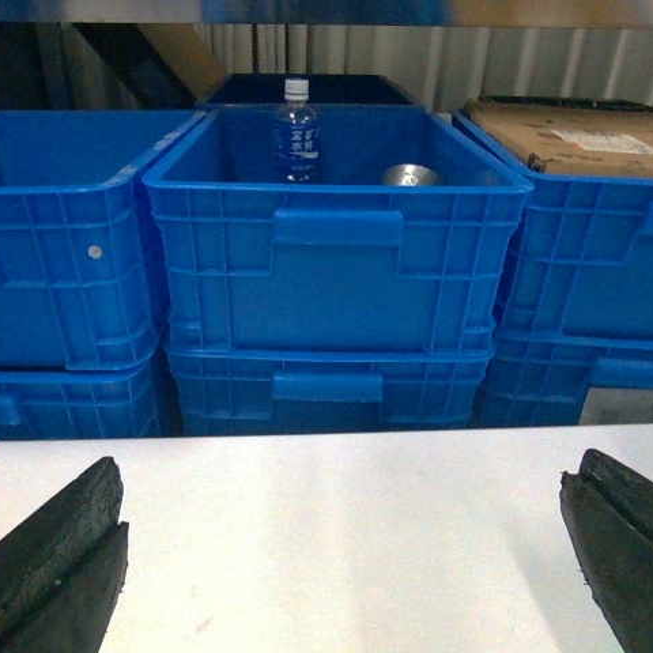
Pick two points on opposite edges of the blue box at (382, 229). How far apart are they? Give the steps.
True span ≈ 29.0 cm
Edge pixels: (161, 229), (513, 229)
Span in the image = 513 − 161 = 352 px
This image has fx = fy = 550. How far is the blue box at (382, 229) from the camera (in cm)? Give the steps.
Distance = focal length × true span / span in the image = 550 × 29.0 / 352 = 45.3 cm
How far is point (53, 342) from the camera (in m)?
0.462
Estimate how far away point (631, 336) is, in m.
0.542
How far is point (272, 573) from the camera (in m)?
0.369
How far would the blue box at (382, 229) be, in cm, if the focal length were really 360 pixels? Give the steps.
Distance = focal length × true span / span in the image = 360 × 29.0 / 352 = 29.7 cm
